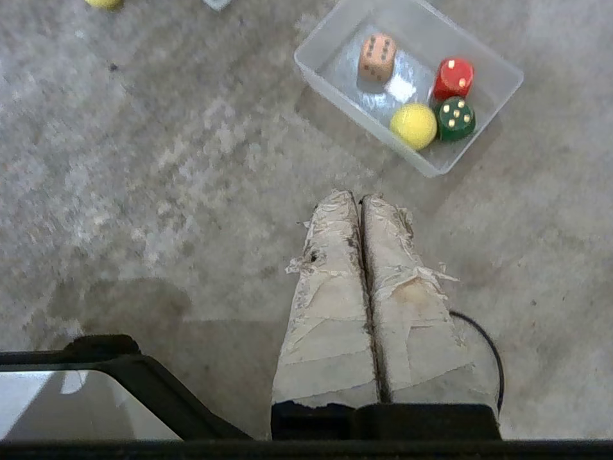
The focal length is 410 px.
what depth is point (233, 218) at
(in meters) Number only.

0.624

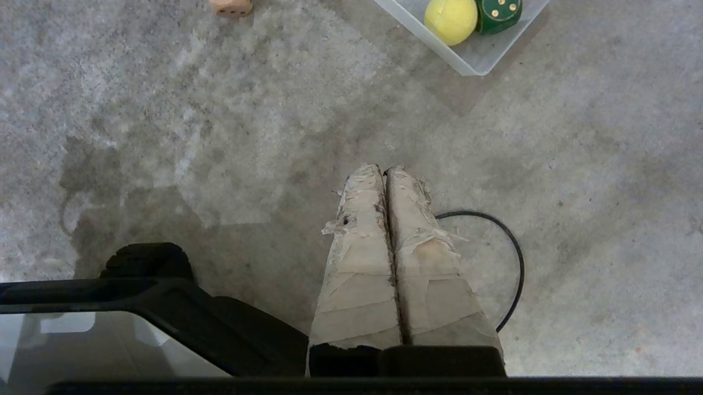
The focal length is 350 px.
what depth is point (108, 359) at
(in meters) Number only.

0.306

